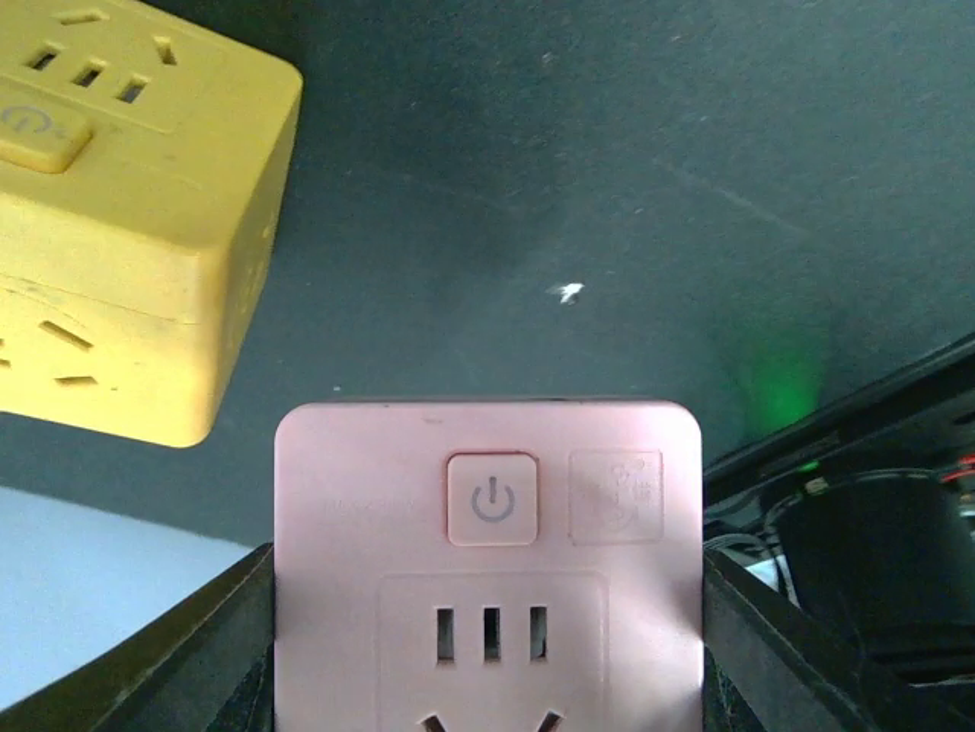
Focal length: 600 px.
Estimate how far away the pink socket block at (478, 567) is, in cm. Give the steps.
Physical span ≈ 6.1 cm
Opposite edges: (276, 567), (701, 567)
Span in pixels = 701 − 276 = 425 px
Distance from the camera = focal length × physical span ÷ span in pixels = 600 × 6.1 ÷ 425 = 8.6 cm
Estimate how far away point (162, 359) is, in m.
0.11
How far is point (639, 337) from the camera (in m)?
0.19
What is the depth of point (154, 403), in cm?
11.7
